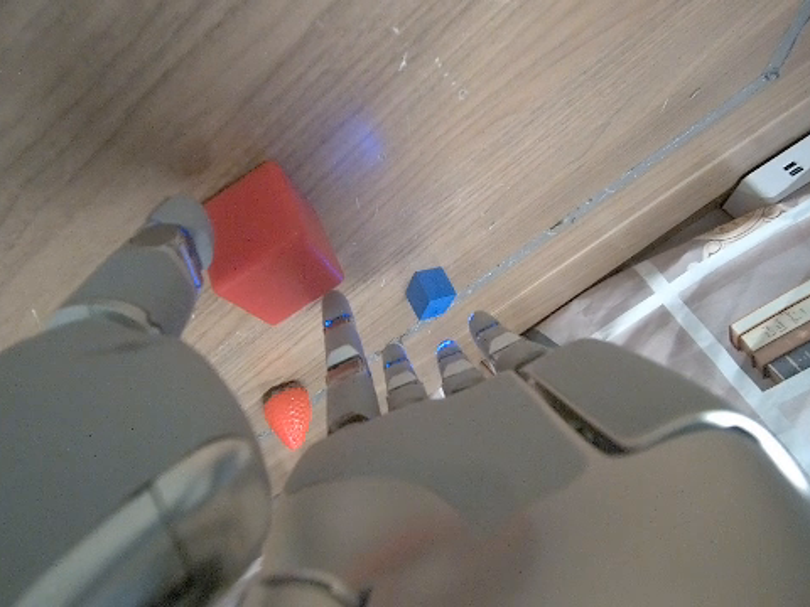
Q1. check: width of the small blue cube seen at column 432, row 294 < 6 centimetres? Yes or no?
A1. yes

Q2. How far is the red cube seen at column 269, row 245 located from the small blue cube seen at column 432, row 294 (cm)? A rough figure will do. Spell it out.
A2. fifteen centimetres

